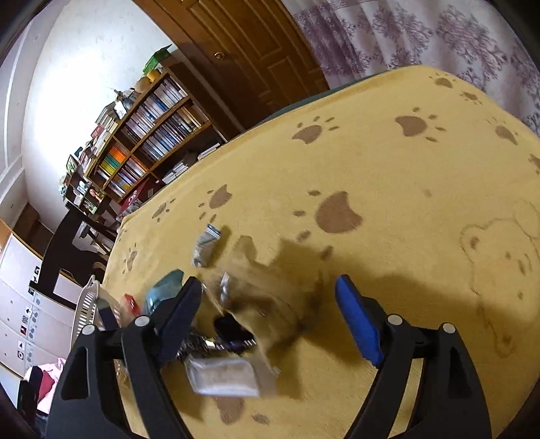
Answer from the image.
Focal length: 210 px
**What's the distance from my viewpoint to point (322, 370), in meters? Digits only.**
0.105

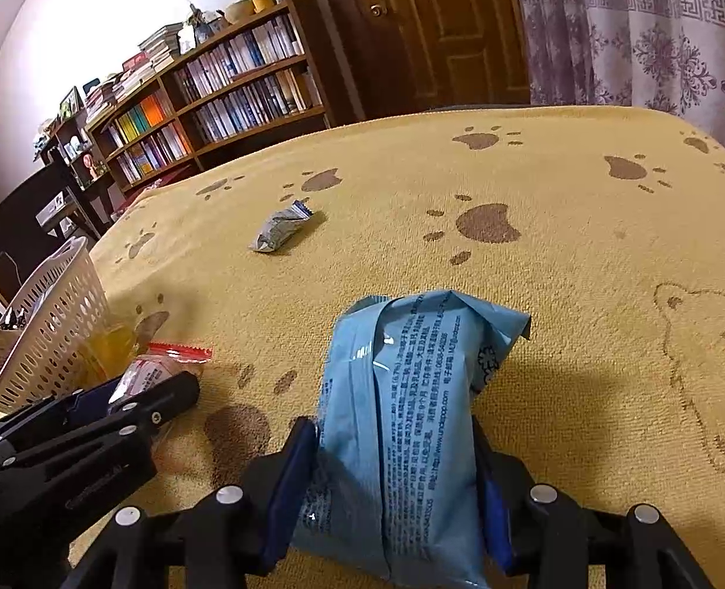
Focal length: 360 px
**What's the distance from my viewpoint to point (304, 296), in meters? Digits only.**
0.204

